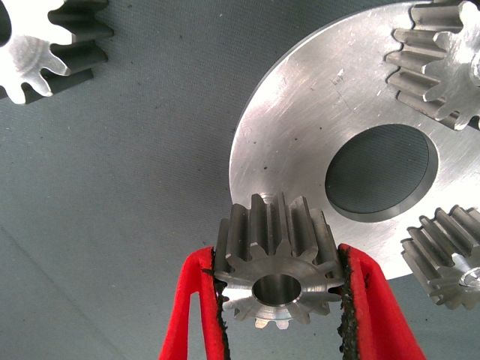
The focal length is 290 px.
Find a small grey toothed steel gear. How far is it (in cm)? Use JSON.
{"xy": [277, 262], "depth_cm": 8.2}
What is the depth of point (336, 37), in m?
0.104
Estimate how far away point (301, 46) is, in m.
0.106
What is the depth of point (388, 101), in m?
0.114
